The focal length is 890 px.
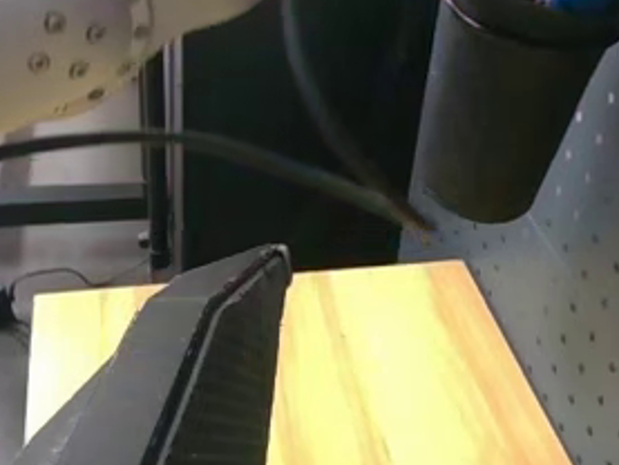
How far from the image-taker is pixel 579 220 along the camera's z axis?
0.457 m

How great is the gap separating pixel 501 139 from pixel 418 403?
0.213 meters

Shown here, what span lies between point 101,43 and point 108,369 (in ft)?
0.623

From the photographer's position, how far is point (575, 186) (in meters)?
0.460

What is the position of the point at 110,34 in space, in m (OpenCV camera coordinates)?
(-0.054, -0.055, 0.250)

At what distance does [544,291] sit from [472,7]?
226 millimetres

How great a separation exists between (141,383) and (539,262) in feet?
1.517

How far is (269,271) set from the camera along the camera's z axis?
3.97 inches

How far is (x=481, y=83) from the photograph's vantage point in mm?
356

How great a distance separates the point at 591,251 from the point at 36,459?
1.354 ft

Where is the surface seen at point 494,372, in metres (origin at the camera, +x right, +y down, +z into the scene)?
(0.118, 0.088, 0.551)

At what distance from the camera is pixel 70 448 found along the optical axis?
7.0cm

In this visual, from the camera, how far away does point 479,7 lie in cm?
33.5

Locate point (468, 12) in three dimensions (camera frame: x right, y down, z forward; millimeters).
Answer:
(63, -88, 342)

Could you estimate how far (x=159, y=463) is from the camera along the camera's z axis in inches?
2.71

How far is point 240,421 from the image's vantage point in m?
0.087

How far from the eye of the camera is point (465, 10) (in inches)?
13.45
